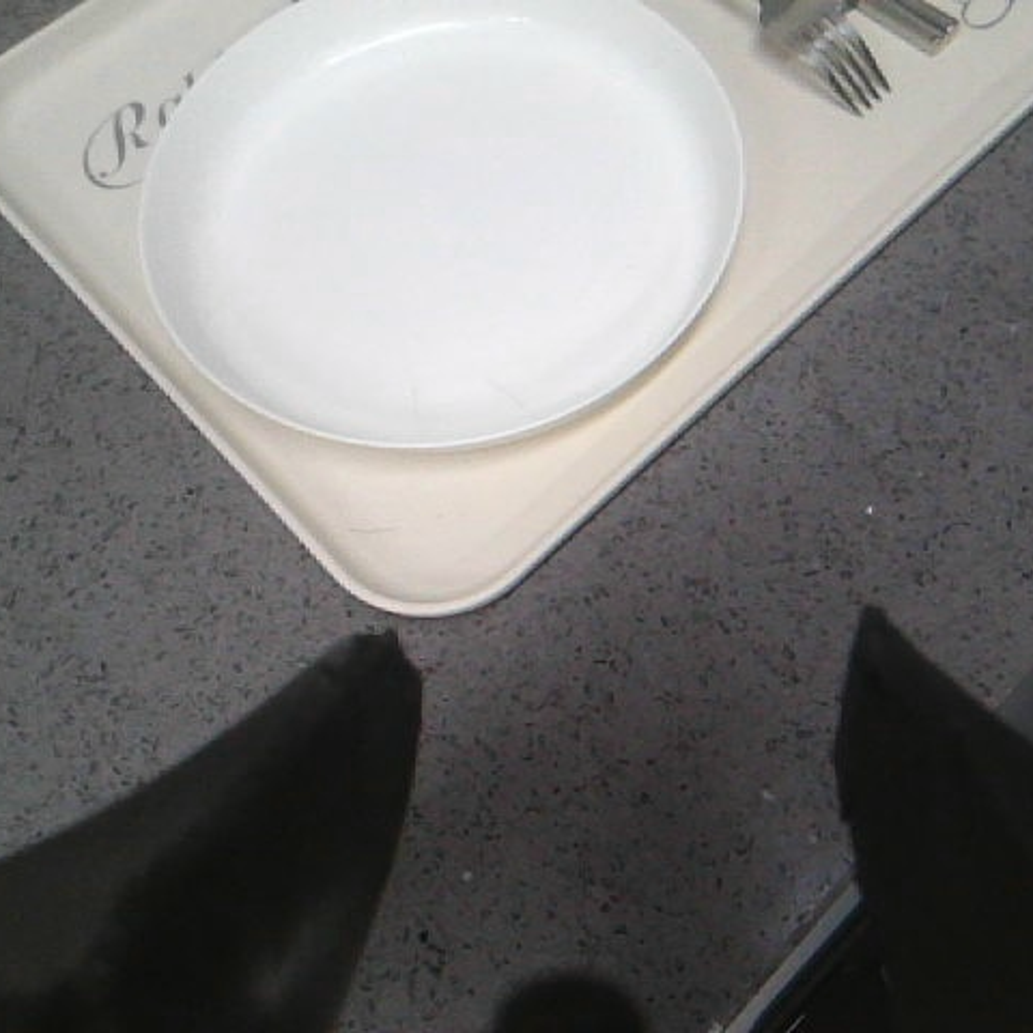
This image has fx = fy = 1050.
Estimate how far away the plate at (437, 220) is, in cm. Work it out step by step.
Actual span ≈ 18.1 cm
Edges: (140, 224), (737, 224)
Span in the image = 737 - 140 = 597 px
Depth = focal length * actual span / span in the image = 1050 * 18.1 / 597 = 31.8 cm
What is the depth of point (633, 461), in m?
0.30
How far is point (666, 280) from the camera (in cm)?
32.3
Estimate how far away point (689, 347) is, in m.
0.32
